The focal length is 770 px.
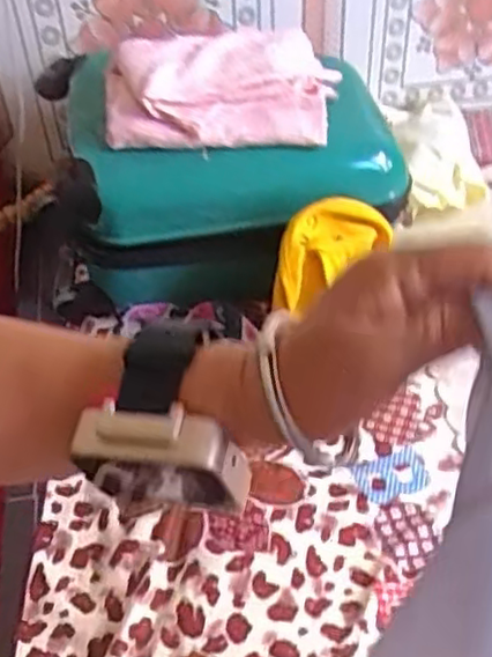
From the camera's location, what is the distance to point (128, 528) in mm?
746

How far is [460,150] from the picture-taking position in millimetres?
1078

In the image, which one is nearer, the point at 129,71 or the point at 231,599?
the point at 231,599

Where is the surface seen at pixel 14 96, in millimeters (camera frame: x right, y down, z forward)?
(-317, -318, 1077)

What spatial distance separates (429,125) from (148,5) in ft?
1.389

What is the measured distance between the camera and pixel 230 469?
30.6 centimetres

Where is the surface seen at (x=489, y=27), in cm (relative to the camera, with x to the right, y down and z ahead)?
(37.7, -46.7, 117.4)

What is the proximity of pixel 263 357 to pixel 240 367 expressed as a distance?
2.4cm

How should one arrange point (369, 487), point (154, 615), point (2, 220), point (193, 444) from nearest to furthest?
point (193, 444) → point (154, 615) → point (369, 487) → point (2, 220)

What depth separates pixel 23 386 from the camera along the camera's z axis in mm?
325

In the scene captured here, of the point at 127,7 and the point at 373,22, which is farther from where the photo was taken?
the point at 373,22

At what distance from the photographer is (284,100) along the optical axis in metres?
0.850

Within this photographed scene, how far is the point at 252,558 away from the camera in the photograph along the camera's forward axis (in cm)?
71.5

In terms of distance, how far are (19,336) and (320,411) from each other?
0.461 feet

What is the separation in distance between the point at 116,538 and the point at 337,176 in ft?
1.486

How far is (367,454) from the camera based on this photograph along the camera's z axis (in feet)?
2.638

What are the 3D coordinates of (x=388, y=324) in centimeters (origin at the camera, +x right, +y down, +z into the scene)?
(5.0, -0.1, 26.6)

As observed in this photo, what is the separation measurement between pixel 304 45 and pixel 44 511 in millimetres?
609

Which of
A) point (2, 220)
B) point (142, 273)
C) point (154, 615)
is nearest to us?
point (154, 615)

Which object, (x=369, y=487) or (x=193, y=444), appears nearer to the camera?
(x=193, y=444)

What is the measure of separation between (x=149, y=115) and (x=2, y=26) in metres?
0.331

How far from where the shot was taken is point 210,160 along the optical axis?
86.5 cm

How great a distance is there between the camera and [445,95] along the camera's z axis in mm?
1230
